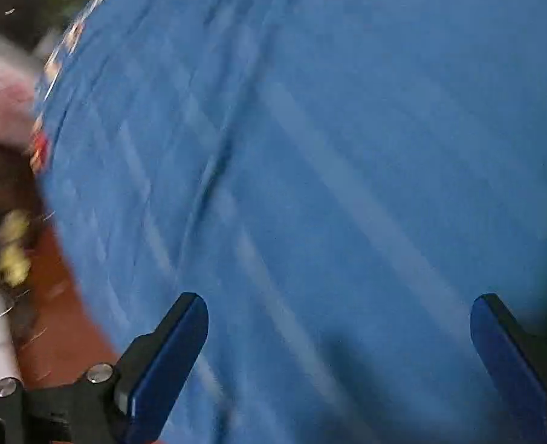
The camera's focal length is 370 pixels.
Locate the bare blue sheet and estimate the distance from the camera (millimeters). <333, 84>, 209 mm
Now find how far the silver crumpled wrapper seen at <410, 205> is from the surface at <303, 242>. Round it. Silver crumpled wrapper not visible
